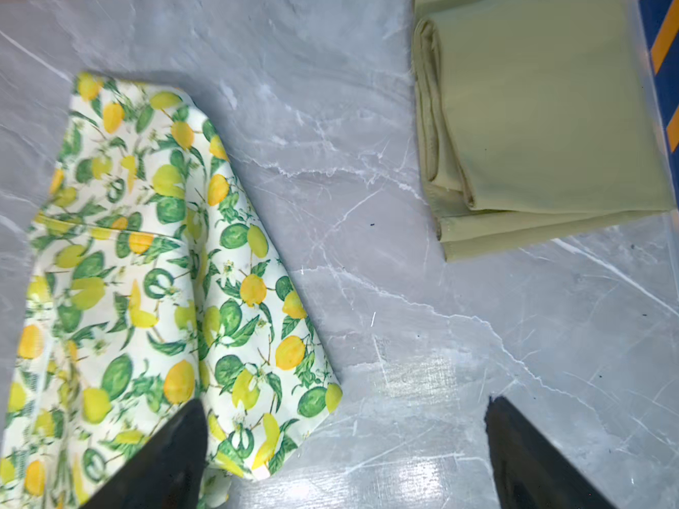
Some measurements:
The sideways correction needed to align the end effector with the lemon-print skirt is 120 mm left.
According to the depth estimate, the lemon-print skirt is 224 mm from the camera.
